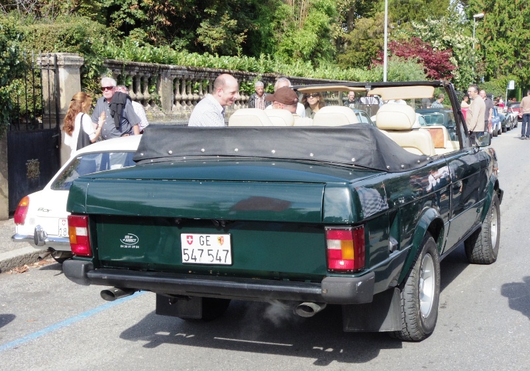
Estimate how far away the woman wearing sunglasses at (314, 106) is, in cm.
829.7
